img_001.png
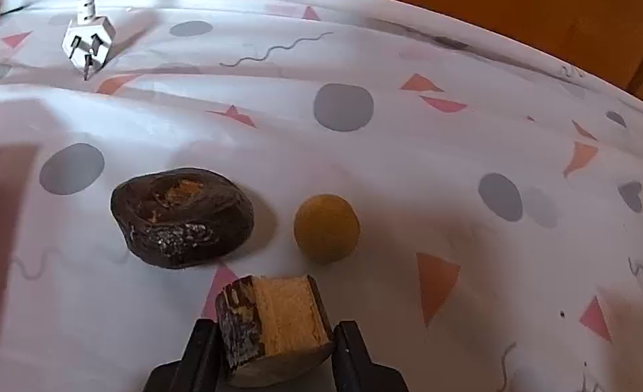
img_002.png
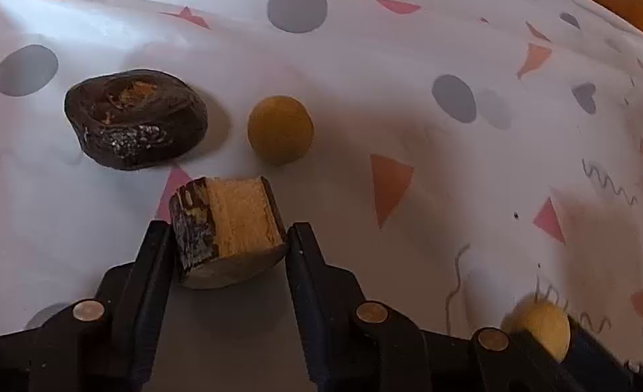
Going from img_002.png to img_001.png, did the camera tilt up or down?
up
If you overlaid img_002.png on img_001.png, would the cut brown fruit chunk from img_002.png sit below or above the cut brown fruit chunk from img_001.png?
above
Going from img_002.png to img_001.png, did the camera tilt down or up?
up
